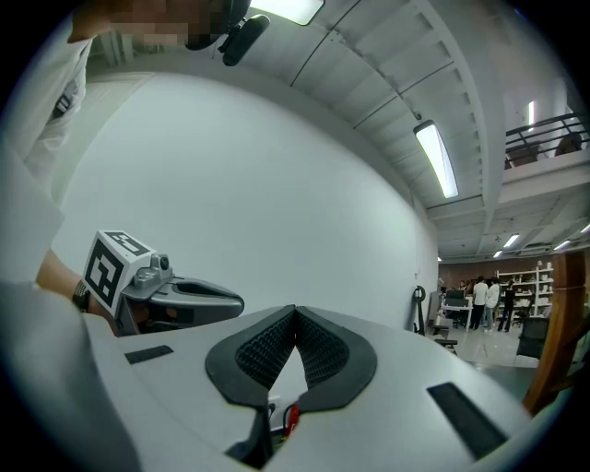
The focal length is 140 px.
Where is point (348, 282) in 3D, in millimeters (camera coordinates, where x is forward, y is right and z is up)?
(804, 324, -281)

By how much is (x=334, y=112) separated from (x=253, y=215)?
1.274 meters

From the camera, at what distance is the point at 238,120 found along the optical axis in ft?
1.920

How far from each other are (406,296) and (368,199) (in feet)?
3.804

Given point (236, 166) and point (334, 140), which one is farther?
point (334, 140)

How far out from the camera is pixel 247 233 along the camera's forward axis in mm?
558

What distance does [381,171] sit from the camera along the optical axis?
124.1 centimetres

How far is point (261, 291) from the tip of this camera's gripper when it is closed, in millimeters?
501

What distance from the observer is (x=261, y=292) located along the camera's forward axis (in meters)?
0.553

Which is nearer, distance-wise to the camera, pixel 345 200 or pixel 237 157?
pixel 237 157

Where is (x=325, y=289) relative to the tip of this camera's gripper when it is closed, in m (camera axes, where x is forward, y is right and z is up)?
(0.607, 0.167, -0.233)

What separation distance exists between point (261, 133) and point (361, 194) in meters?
0.808

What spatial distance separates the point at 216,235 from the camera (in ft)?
1.633

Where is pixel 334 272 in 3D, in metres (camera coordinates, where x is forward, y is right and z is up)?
(0.755, 0.213, -0.200)

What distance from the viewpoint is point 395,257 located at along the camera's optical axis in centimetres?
115.4

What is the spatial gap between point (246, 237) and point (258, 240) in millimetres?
52

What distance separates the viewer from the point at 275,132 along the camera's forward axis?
2.247 ft

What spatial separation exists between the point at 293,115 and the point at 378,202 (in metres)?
0.961

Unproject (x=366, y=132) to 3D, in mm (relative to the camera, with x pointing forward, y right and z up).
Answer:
(1165, 735, 1096)

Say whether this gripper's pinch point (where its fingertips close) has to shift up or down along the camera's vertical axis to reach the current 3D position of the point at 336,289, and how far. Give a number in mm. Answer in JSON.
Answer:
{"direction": "down", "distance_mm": 245}

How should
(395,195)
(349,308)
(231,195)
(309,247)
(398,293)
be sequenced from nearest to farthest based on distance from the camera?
(231,195) < (309,247) < (349,308) < (398,293) < (395,195)

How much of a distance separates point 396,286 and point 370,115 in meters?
1.648

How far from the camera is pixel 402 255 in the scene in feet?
4.056

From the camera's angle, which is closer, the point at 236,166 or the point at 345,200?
the point at 236,166

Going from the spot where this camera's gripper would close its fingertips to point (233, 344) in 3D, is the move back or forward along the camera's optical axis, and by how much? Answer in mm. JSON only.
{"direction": "back", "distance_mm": 56}

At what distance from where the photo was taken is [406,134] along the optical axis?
1.019m

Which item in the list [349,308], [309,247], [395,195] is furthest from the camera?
[395,195]
